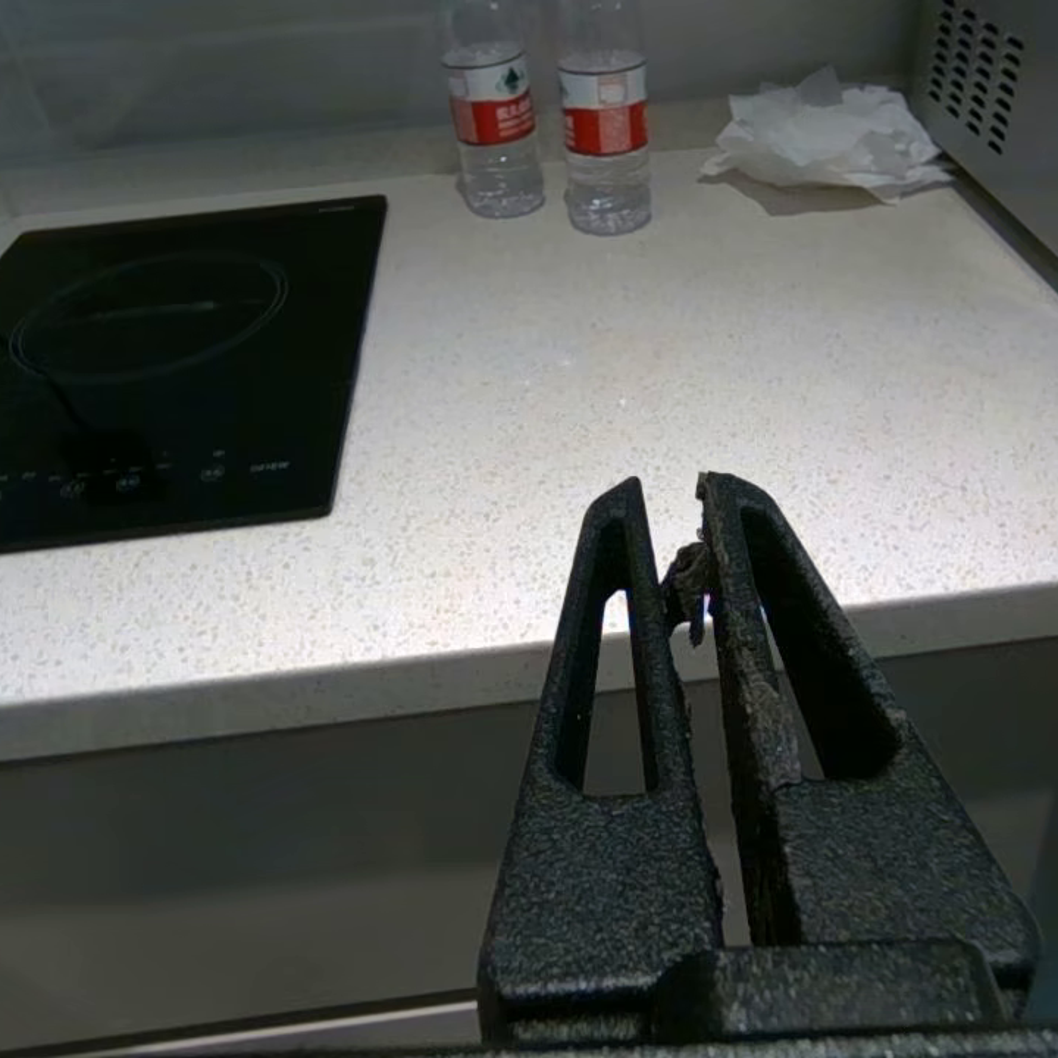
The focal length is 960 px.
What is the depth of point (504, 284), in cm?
69.7
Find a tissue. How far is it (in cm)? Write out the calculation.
Position in the image: (811, 134)
Edge pixels: (732, 115), (938, 148)
Size in pixels = sqrt((938 - 732)**2 + (148 - 115)**2) = 209 px
Real size ~ 17.6 cm
Distance = focal length * real size / size in pixels = 960 * 17.6 / 209 = 80.8 cm
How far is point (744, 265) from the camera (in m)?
0.696
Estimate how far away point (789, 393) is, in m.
0.569
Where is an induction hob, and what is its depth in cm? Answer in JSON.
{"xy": [119, 401], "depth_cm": 59.5}
